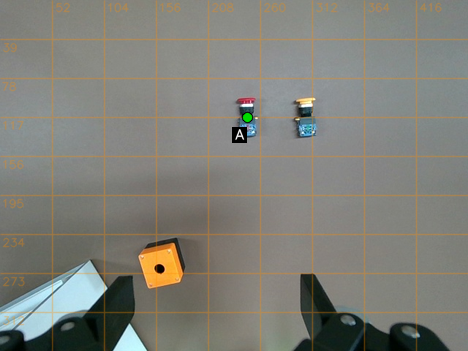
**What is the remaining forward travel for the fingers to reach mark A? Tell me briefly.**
0.423 meters along the approach axis.

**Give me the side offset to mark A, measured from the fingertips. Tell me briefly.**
Best guess: 0.038 meters right.

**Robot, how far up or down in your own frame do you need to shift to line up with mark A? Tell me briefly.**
Around 0.131 meters up, I think.

